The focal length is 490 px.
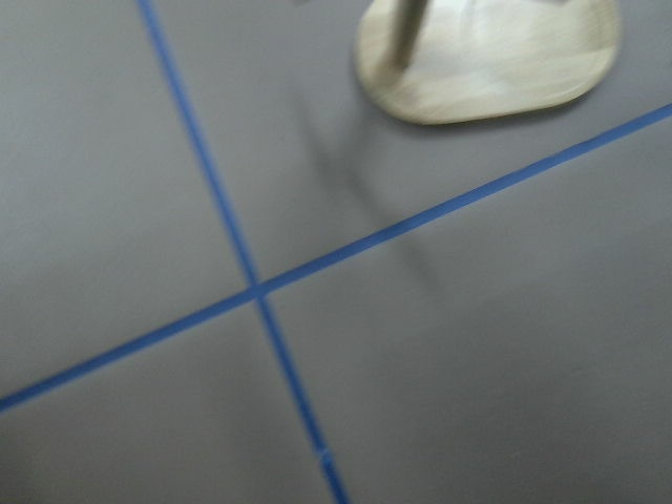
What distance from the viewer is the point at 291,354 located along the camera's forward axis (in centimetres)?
39.6

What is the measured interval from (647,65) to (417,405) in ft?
1.21

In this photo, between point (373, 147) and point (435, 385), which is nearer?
point (435, 385)

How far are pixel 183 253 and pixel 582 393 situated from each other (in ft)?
1.14

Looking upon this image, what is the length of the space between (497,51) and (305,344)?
1.011 ft

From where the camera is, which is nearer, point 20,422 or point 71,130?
point 20,422

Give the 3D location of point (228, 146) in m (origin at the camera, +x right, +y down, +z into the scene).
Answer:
(-0.094, -0.095, 0.426)

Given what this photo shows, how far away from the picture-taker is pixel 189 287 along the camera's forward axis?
0.41m

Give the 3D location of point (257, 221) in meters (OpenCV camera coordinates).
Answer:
(-0.067, -0.029, 0.416)

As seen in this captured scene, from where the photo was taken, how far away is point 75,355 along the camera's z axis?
392 mm

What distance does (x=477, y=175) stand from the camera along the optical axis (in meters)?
0.42

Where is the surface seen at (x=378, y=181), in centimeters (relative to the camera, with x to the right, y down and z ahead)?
(3.7, -6.4, 42.5)

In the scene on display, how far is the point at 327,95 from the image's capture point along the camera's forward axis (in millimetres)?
435

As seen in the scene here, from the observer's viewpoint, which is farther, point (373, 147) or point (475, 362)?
point (373, 147)

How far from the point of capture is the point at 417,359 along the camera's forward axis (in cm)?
39.8

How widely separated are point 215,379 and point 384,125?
25.9 cm

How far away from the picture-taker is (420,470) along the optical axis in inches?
14.97

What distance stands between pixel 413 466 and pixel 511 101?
1.041 ft

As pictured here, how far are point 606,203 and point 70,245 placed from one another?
0.46 meters

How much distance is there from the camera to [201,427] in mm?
383

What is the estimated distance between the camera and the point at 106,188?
416mm
